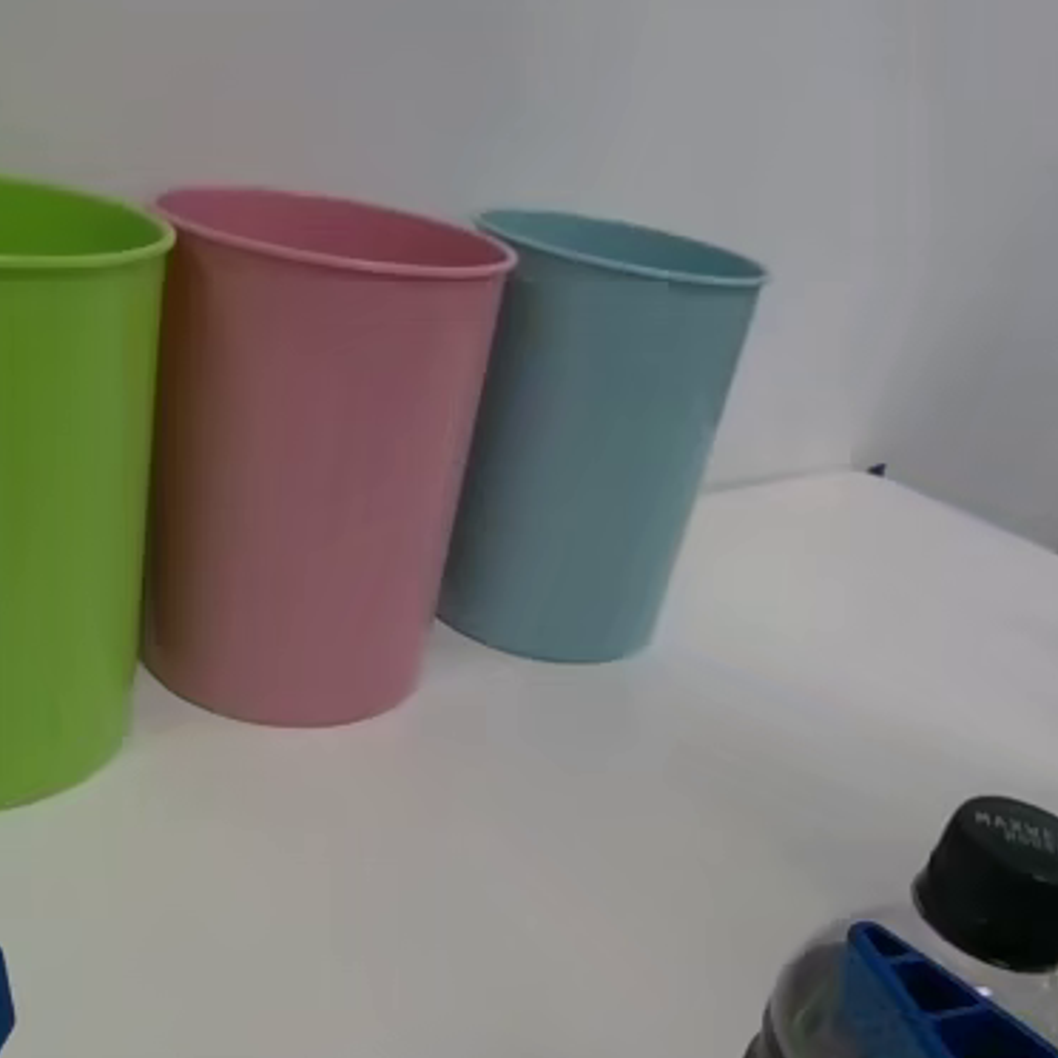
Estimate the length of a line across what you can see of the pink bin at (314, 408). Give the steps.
Physical span ~ 26.6 cm
Edge pixels: (270, 720), (341, 201)
Span in the image = sqrt((341 - 270)**2 + (720 - 201)**2) = 524 px
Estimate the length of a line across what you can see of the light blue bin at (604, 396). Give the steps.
Physical span ~ 26.7 cm
Edge pixels: (559, 658), (625, 225)
Span in the image = sqrt((625 - 559)**2 + (658 - 225)**2) = 438 px
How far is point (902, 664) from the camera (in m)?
0.731
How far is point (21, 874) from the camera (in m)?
0.432
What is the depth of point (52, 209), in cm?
47.2
